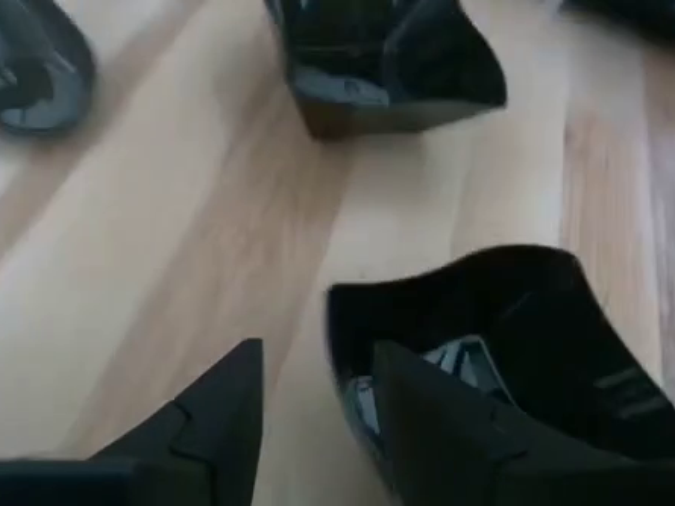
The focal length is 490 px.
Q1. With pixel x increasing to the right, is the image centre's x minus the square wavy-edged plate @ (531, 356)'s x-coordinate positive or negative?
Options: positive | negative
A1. negative

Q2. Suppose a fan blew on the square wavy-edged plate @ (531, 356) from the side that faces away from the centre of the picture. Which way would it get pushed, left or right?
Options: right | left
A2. left

